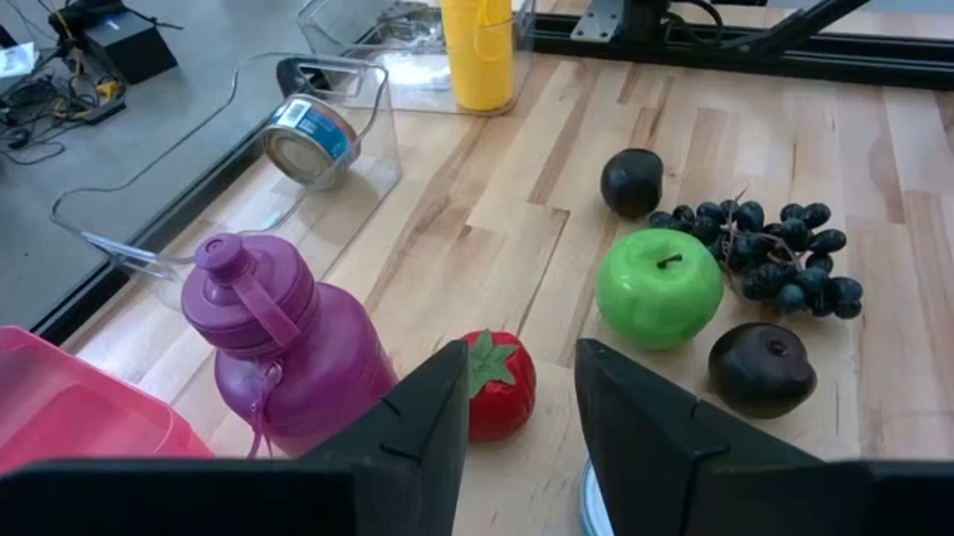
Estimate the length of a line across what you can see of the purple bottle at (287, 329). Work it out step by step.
Actual size: about 6.6 cm
Edge pixels: (215, 366), (353, 297)
Size in the image = sqrt((353 - 215)^2 + (366 - 297)^2) = 154 px
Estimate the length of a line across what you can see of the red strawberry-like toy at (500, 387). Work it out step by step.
Actual size: about 6.3 cm
Edge pixels: (496, 331), (504, 438)
Size in the image = sqrt((504 - 496)^2 + (438 - 331)^2) = 107 px
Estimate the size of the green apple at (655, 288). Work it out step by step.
Actual size: about 8.0 cm
Edge pixels: (613, 331), (701, 242)
Size in the image = sqrt((701 - 613)^2 + (331 - 242)^2) = 125 px
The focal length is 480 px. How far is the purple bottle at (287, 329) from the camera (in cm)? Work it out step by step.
Distance from the camera = focal length * actual size / size in the image = 480 * 6.6 / 154 = 20.6 cm
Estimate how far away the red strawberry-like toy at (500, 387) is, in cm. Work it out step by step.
Distance from the camera = focal length * actual size / size in the image = 480 * 6.3 / 107 = 28.3 cm
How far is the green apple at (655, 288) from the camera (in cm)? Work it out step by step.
Distance from the camera = focal length * actual size / size in the image = 480 * 8.0 / 125 = 30.7 cm
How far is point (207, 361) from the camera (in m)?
0.376
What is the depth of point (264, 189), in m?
0.506
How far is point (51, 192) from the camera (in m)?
2.057
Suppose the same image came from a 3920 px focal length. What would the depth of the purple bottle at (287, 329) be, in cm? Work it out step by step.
Distance from the camera = focal length * actual size / size in the image = 3920 * 6.6 / 154 = 168.0 cm
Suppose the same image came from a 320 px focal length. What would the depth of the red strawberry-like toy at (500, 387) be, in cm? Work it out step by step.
Distance from the camera = focal length * actual size / size in the image = 320 * 6.3 / 107 = 18.8 cm
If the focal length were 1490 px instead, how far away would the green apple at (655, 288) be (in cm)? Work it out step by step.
Distance from the camera = focal length * actual size / size in the image = 1490 * 8.0 / 125 = 95.4 cm
